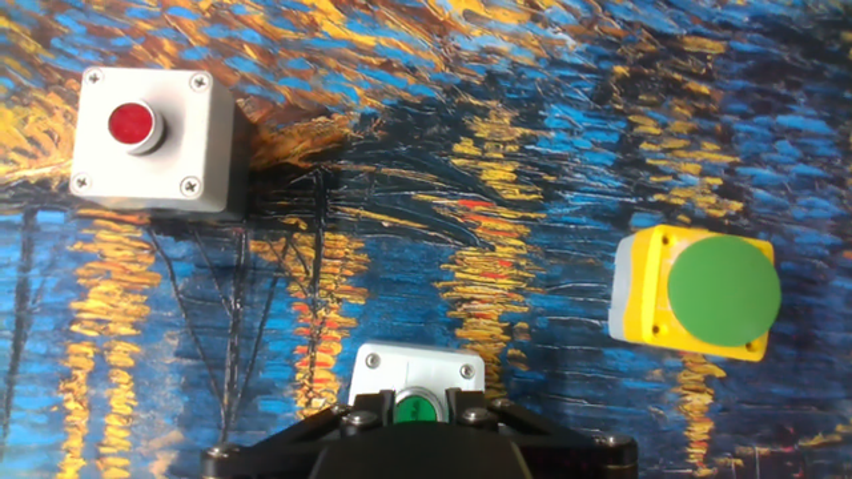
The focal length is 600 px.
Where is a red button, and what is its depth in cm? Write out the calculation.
Pixel: (131, 119)
Edge pixels: (112, 114), (149, 133)
Apparent size = sqrt((149 - 112)^2 + (133 - 114)^2) = 42 px
Physical size: about 2.2 cm
Depth = focal length * physical size / apparent size = 600 * 2.2 / 42 = 31.4 cm
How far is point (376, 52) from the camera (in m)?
0.430
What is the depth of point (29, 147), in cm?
41.7
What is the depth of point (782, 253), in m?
0.415
